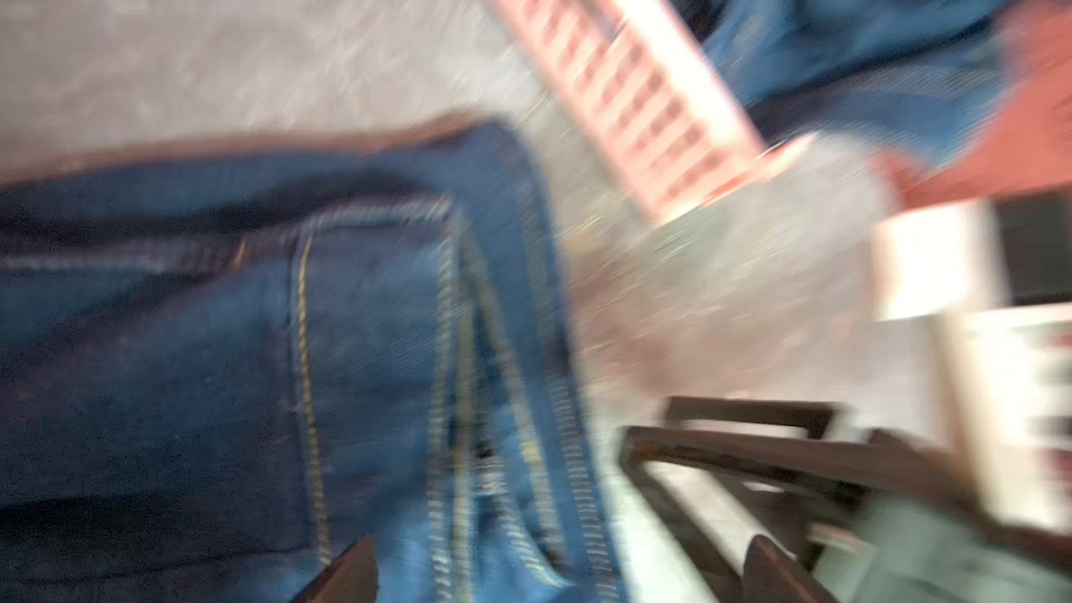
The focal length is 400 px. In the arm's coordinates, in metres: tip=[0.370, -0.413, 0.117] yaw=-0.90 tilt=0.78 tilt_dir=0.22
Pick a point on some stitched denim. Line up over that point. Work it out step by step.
Stitched denim: pixel (176, 348)
Going straight down, the gripper lands at: (485, 511)
Gap right in the picture: about -0.090 m
Gap up in the picture: about 0.049 m
Picture right, in the arm's axes = (cos(yaw), sin(yaw)) = (cos(-0.90), sin(-0.90)) = (0.622, -0.783)
Picture up, in the arm's axes = (-sin(yaw), cos(yaw)) = (0.783, 0.622)
Move = gap right * picture right + gap up * picture up = -0.090 * (0.622, -0.783) + 0.049 * (0.783, 0.622) = (-0.018, 0.101) m
Goal = tip + move = (0.370, -0.413) + (-0.018, 0.101) = (0.352, -0.312) m
Length of the move = sqrt((-0.018)^2 + 0.101^2) = 0.103 m
Lined up before the move (within 0.02 m)? 0.103 >= 0.02, so no
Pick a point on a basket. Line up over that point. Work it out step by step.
Basket: pixel (642, 100)
Going straight down, the gripper lands at: (485, 511)
Gap right in the picture: about 0.068 m
Gap up in the picture: about 0.179 m
Picture right, in the arm's axes = (cos(yaw), sin(yaw)) = (cos(-0.90), sin(-0.90)) = (0.622, -0.783)
Picture up, in the arm's axes = (-sin(yaw), cos(yaw)) = (0.783, 0.622)
Move = gap right * picture right + gap up * picture up = 0.068 * (0.622, -0.783) + 0.179 * (0.783, 0.622) = (0.182, 0.058) m
Goal = tip + move = (0.370, -0.413) + (0.182, 0.058) = (0.552, -0.355) m
Length of the move = sqrt(0.182^2 + 0.058^2) = 0.191 m
Lined up before the move (within 0.02 m)? 0.191 >= 0.02, so no
